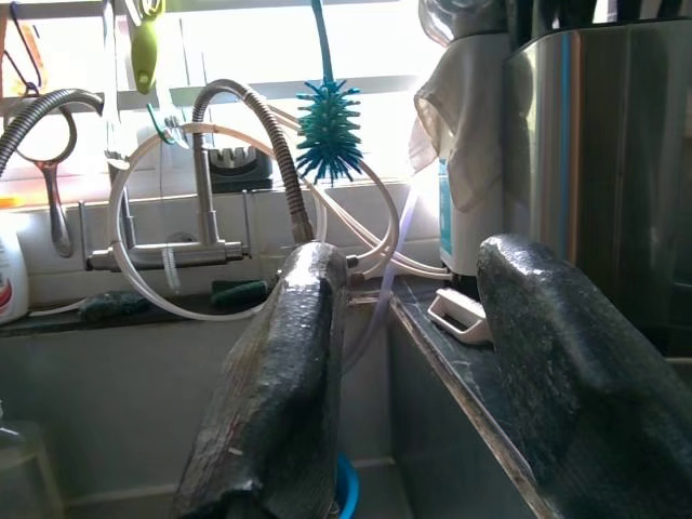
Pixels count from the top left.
Please identify which of pixel [486, 463] and pixel [396, 238] is nearest the camera.
[A] pixel [486, 463]
[B] pixel [396, 238]
Answer: [A]
What distance is pixel [230, 159] from the camera at?
[A] 28.5 cm
[B] 15.3 cm
[C] 52.9 cm
Answer: [C]
Which one is more distant from the lens: pixel [200, 32] or pixel [444, 297]?
[A] pixel [200, 32]
[B] pixel [444, 297]
Answer: [A]
Please report the distance between the lens and pixel [437, 170].
[A] 10.8 cm
[B] 23.3 cm
[C] 50.7 cm
Answer: [C]
Does the gap between the lens and pixel [47, 450] exceed 80 cm?
[A] No
[B] Yes
Answer: [A]
